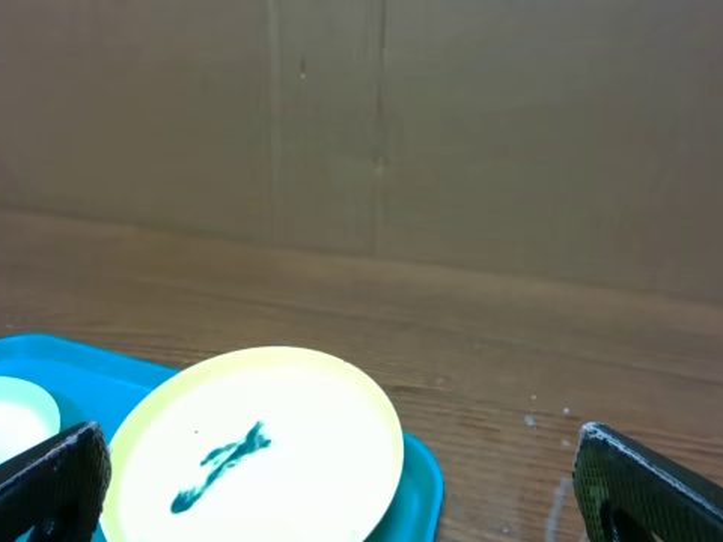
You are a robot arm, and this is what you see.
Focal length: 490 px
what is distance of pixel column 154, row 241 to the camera 0.684 meters
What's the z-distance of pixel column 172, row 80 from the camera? 0.630 meters
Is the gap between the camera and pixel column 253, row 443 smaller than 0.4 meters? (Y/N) Y
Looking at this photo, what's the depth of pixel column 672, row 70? 0.468 meters
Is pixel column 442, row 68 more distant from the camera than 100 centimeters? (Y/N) N
